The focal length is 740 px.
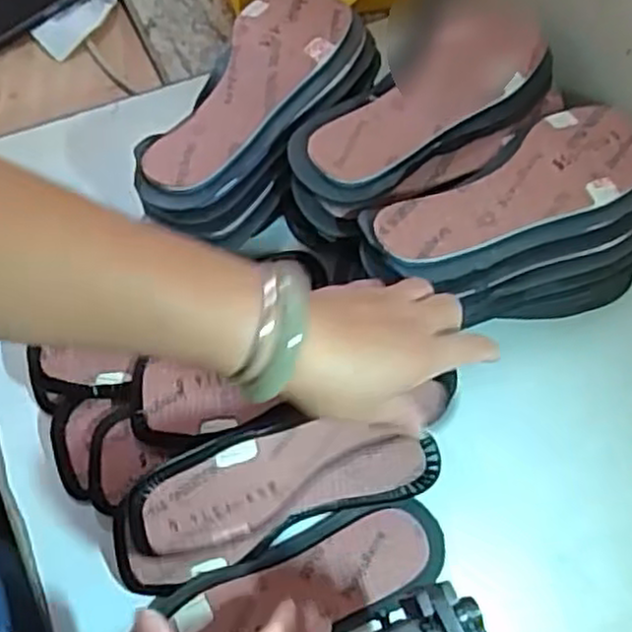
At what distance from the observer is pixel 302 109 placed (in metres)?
0.557

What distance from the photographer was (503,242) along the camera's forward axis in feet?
1.683

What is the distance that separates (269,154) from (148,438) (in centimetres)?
22.5

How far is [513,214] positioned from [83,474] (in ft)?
1.139

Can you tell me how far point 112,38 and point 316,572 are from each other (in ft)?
1.788

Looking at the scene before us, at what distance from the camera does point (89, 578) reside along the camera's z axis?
1.600ft

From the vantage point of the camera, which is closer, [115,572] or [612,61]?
[115,572]

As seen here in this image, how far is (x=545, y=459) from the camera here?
536 mm

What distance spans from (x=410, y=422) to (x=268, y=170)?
0.231 m

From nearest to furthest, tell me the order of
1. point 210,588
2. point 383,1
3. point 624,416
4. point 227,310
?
point 227,310
point 210,588
point 624,416
point 383,1

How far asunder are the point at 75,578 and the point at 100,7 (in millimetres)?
532

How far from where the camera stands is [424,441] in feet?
1.679

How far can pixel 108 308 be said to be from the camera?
1.051 feet

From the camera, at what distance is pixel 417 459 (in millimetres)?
508

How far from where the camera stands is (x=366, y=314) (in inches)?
15.64

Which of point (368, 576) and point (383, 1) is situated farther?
point (383, 1)

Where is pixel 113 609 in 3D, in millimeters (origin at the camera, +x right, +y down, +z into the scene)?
(-134, 195, 481)

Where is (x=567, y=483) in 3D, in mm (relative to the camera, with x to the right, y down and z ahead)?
(185, 124, 532)

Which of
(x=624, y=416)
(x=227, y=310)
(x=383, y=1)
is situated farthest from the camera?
(x=383, y=1)

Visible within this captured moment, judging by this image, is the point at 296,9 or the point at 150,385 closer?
the point at 150,385

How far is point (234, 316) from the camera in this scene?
339mm

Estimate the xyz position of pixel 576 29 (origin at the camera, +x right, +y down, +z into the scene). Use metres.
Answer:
(0.212, -0.232, 0.610)

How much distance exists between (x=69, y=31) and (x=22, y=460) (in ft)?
1.384
